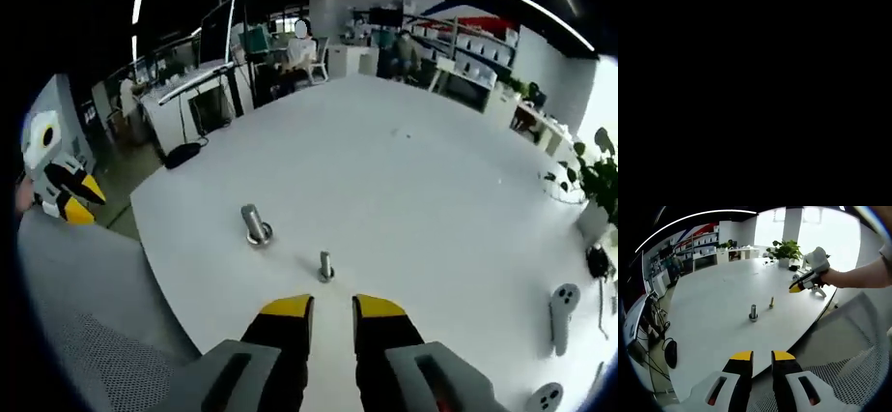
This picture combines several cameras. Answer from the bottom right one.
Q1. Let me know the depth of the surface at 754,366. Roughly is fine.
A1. 0.23 metres.

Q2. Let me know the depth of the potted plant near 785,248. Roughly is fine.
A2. 0.80 metres.

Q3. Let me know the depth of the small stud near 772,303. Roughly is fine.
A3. 0.40 metres.

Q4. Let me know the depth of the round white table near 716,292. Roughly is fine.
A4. 0.49 metres.

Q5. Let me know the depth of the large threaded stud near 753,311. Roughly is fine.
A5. 0.32 metres.

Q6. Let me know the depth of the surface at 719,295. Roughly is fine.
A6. 0.46 metres.

